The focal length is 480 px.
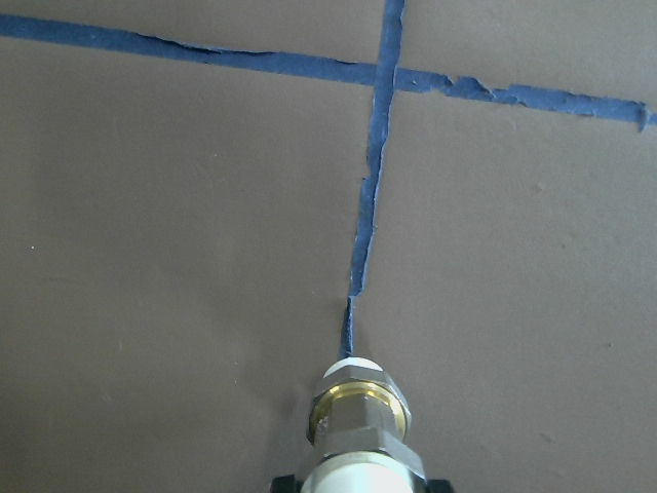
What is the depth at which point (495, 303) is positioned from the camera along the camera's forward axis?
0.235 m

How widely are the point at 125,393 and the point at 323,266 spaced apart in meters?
0.115

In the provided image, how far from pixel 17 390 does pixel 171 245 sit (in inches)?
4.12

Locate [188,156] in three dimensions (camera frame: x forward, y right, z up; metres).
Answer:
(0.224, -0.066, 0.043)

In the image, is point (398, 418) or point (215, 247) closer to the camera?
point (398, 418)

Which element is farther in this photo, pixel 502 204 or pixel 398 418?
pixel 502 204

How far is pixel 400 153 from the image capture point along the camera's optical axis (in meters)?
0.226

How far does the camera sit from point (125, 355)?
232mm

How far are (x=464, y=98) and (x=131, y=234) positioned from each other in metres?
0.170

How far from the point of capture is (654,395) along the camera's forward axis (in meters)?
0.241

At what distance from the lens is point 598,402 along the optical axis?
0.241 m

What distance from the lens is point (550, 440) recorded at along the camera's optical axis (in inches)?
9.53

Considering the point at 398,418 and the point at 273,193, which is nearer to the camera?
the point at 398,418

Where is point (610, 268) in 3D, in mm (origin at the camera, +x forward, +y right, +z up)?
(235, 138, -9)

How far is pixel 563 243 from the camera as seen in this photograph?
0.764 ft

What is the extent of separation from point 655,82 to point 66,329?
30.6cm

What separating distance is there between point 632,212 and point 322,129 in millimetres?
156

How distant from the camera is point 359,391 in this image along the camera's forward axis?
0.196m

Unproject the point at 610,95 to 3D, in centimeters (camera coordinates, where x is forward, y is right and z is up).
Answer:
(22.6, 13.4, 7.3)

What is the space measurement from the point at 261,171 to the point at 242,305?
6.5 centimetres

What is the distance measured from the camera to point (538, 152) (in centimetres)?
22.8
